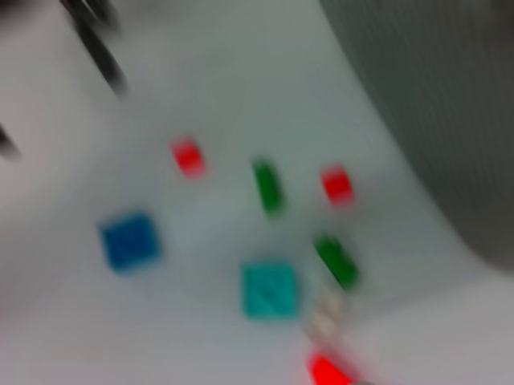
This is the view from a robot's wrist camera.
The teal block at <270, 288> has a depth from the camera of 0.295 m.
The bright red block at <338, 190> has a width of 0.017 m.
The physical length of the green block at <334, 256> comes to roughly 0.037 m.
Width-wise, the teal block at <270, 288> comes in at 0.034 m.
